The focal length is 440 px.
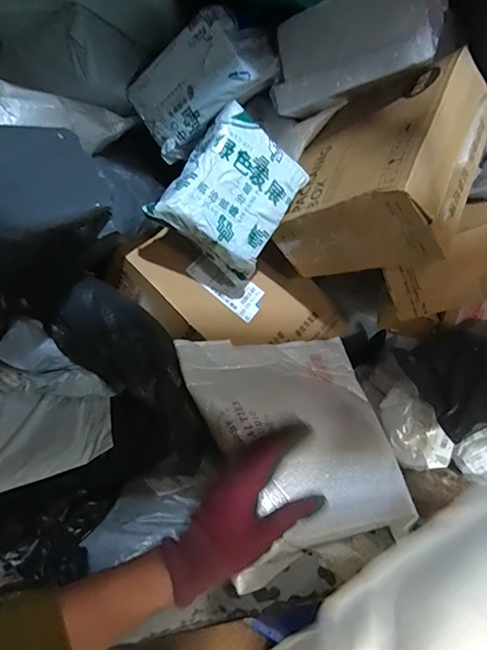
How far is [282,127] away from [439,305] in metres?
0.363

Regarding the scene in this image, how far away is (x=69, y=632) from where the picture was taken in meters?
0.332

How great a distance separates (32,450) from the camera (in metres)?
0.555

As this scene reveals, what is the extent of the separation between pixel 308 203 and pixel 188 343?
25.6cm

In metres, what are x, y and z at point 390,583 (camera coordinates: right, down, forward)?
(0.116, 0.204, 0.348)

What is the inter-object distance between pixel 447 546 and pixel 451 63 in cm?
54.8

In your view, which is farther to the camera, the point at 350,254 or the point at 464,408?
the point at 350,254

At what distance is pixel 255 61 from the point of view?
565mm

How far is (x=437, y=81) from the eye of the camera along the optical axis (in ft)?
1.800

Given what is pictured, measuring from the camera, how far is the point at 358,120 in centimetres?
64.9

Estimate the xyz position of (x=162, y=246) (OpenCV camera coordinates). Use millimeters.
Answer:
(-125, -120, 677)

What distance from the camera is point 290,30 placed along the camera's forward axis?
1.981 feet

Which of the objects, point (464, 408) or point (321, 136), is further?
point (321, 136)

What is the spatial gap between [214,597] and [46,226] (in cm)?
43.5

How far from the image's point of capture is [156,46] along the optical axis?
0.582m

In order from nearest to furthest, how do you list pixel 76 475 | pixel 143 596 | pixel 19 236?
pixel 143 596
pixel 19 236
pixel 76 475

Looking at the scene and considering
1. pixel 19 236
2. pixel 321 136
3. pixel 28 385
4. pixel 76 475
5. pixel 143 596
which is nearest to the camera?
pixel 143 596

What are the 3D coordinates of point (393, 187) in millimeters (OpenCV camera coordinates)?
(168, -155, 494)

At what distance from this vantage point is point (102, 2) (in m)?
0.519

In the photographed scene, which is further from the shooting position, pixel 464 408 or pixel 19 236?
pixel 464 408

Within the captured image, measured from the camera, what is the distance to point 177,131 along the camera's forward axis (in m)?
0.603

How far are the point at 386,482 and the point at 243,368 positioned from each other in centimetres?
23.4

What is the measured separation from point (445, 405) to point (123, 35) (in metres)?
0.618
